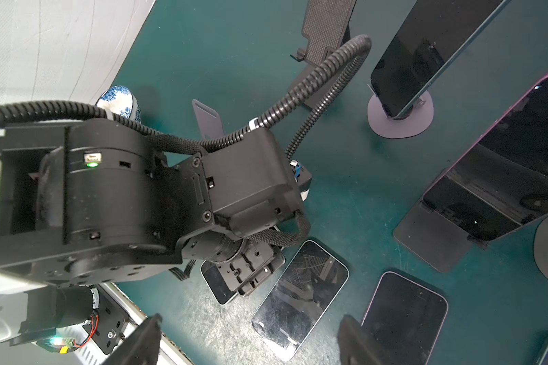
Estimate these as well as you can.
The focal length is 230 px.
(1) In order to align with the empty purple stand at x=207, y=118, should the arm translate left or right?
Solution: Left
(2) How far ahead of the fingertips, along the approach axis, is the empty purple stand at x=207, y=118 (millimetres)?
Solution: 266 mm
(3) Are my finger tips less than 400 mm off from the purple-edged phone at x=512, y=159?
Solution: Yes
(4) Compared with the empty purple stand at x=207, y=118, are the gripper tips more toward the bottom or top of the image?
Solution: Bottom
